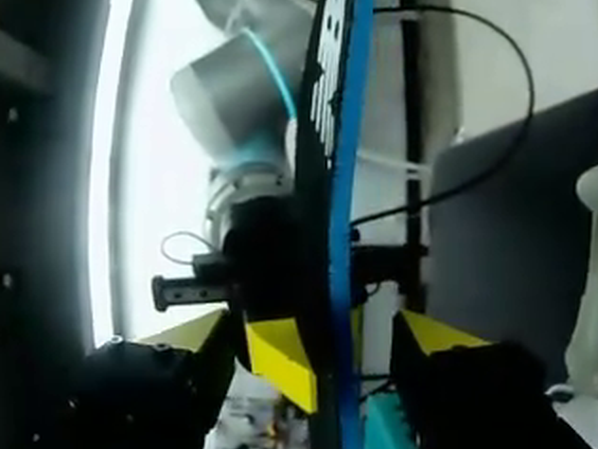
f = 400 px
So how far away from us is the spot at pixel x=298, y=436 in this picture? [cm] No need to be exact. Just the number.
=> 308
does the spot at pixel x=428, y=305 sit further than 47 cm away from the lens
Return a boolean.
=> true
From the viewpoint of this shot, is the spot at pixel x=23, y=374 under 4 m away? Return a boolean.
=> true
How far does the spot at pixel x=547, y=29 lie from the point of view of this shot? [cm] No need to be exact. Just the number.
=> 128
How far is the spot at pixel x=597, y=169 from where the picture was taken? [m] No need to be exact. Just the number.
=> 0.17
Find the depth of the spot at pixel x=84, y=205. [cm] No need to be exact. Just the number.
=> 257
